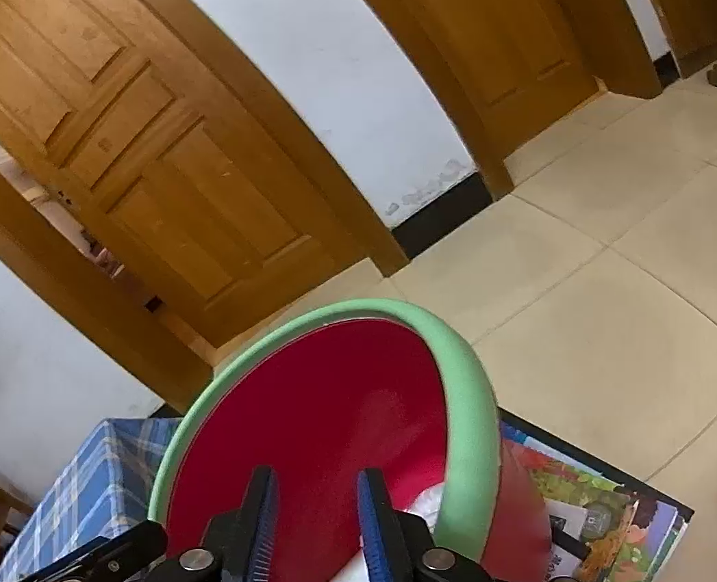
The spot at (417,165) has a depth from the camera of 1.2m.
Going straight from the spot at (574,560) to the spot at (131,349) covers 1.4m.
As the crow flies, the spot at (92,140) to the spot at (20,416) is 1.1m.
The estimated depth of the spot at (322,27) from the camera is 1.0m.
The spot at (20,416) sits 1.2m from the camera.
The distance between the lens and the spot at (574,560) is 0.3m.
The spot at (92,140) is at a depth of 1.2m.
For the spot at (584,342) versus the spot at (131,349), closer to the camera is the spot at (584,342).
